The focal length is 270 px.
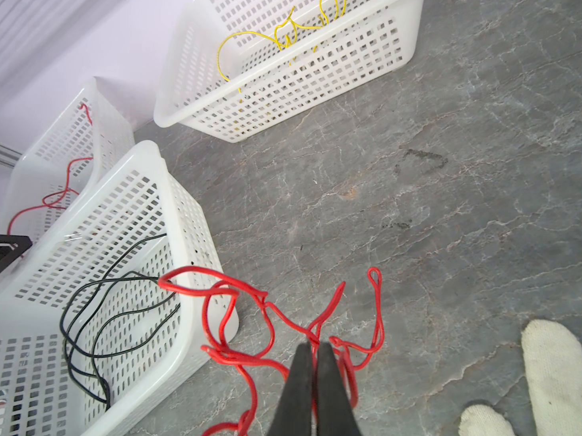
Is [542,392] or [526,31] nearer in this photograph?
[542,392]

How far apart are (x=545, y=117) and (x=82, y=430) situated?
60.8 cm

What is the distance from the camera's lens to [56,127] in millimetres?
601

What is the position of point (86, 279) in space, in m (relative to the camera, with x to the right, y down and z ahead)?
(-0.299, 0.084, 0.426)

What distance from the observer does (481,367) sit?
18.5cm

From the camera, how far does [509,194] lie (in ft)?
0.68

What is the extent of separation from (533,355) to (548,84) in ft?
0.70

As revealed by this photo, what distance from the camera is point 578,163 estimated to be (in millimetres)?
188

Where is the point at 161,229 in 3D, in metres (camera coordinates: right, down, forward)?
(-0.189, 0.014, 0.413)

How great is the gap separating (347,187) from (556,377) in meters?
0.21

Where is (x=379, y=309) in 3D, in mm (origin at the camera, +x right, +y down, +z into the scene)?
(77, 74, 230)

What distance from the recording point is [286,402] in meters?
0.07

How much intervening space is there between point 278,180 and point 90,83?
0.48 meters

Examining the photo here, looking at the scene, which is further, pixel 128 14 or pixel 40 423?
pixel 128 14

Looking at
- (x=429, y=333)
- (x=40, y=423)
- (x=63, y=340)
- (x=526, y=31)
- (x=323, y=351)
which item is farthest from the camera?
(x=63, y=340)

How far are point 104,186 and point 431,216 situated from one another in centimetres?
38.3

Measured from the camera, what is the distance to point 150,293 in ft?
1.29

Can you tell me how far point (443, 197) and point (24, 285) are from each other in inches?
21.19

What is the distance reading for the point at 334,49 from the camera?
10.16 inches

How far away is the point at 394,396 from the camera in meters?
0.21

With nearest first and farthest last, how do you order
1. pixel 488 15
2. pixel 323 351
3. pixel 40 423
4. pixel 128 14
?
pixel 323 351 < pixel 488 15 < pixel 40 423 < pixel 128 14

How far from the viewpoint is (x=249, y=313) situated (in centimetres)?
30.4

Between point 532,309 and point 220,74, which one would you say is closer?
point 532,309
